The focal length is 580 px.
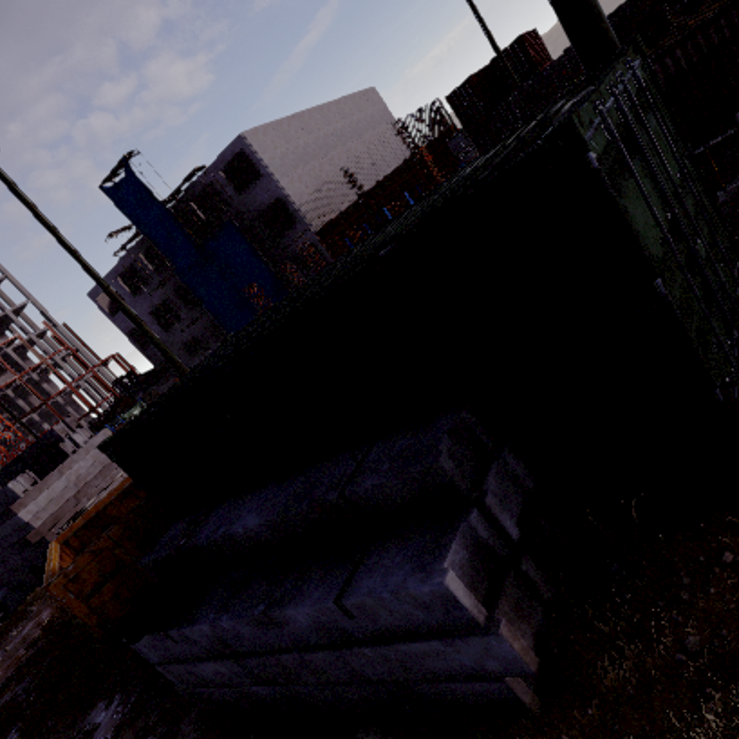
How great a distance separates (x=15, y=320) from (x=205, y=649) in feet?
286

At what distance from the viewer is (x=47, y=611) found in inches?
560

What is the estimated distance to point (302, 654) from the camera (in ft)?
13.2

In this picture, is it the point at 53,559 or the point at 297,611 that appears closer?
the point at 297,611

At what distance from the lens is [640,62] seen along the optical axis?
442 centimetres

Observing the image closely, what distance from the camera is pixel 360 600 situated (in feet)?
11.1

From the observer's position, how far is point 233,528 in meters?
4.80

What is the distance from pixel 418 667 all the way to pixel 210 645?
2.13 metres

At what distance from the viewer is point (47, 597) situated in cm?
1548

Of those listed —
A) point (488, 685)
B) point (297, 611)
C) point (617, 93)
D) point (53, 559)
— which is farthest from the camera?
point (53, 559)

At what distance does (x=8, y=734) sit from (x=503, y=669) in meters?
9.86

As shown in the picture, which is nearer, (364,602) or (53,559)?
(364,602)

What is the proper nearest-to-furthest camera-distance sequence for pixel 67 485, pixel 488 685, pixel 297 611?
pixel 488 685 < pixel 297 611 < pixel 67 485

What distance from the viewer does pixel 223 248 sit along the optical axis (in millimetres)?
47036

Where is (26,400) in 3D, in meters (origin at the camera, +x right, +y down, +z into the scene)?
(-45.02, 4.53, 80.14)

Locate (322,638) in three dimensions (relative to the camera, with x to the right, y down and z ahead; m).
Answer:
(-0.32, 1.87, 3.87)

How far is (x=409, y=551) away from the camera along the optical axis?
3.45m

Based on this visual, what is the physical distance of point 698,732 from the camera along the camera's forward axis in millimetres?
2456

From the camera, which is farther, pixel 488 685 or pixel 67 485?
pixel 67 485

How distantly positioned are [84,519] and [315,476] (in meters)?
7.96

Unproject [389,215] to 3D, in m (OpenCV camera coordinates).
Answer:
(1.50, -10.01, 39.66)

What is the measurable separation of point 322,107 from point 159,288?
21.7 m

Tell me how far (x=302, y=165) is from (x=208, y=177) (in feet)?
23.8
